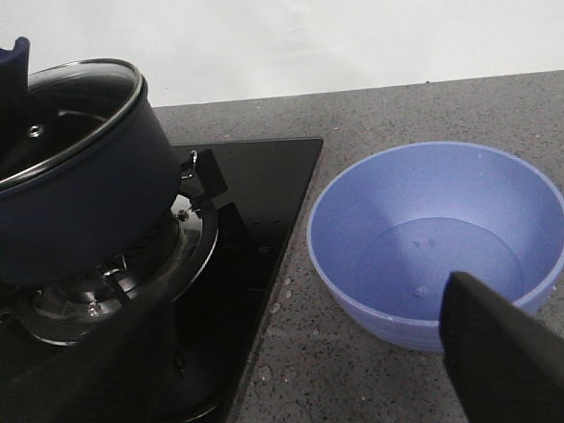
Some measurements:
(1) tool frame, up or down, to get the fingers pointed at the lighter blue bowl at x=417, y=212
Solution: down
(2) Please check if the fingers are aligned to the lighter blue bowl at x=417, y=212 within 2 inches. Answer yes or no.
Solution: no
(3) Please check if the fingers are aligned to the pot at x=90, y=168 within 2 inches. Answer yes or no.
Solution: no
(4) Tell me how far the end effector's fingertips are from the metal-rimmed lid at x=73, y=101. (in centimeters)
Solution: 29.8 centimeters
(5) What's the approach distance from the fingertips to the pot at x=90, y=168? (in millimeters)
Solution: 178 millimeters
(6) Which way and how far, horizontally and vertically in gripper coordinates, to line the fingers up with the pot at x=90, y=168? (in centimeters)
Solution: left 13.3 centimeters and down 2.3 centimeters
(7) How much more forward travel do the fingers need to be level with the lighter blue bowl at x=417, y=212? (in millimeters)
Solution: 219 millimeters
